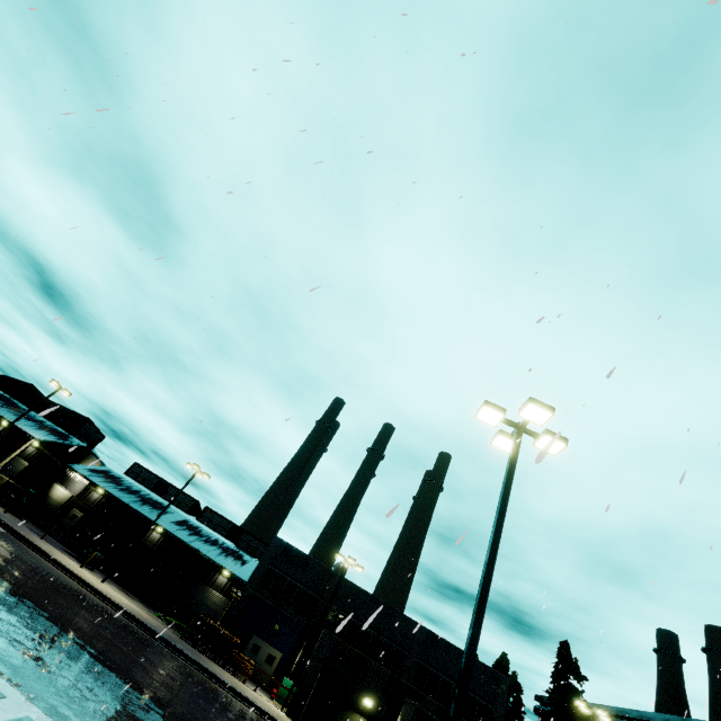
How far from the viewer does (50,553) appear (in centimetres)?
2378

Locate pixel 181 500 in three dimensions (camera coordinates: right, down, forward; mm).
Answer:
(-23543, 18493, 47531)

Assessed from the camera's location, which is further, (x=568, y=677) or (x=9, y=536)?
(x=568, y=677)

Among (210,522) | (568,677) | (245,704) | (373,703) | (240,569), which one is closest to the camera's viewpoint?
(245,704)

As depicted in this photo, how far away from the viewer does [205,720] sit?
13.1 m

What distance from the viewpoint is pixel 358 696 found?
24422 mm

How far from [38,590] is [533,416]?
20536mm

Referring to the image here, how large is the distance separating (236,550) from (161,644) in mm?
21766

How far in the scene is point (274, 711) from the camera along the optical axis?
72.0 feet

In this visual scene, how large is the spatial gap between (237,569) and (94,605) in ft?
64.0

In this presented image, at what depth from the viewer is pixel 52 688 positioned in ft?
26.8

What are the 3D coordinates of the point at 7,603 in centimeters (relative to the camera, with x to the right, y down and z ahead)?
(-1115, 767, 1138)

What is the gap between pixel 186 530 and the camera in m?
39.7

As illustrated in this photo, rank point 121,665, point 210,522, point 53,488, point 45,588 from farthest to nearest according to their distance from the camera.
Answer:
point 210,522 > point 53,488 > point 45,588 > point 121,665

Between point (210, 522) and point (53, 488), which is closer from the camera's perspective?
point (53, 488)

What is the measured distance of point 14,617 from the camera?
10617mm

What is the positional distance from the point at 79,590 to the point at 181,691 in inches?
409

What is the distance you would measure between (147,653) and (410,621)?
2539 cm

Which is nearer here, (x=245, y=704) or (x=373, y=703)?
(x=245, y=704)

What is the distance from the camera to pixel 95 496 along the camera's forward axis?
143 feet

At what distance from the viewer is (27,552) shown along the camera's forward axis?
2123cm

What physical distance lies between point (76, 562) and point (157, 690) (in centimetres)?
2343

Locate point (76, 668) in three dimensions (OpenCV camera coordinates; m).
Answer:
(-7.93, 8.59, 10.05)
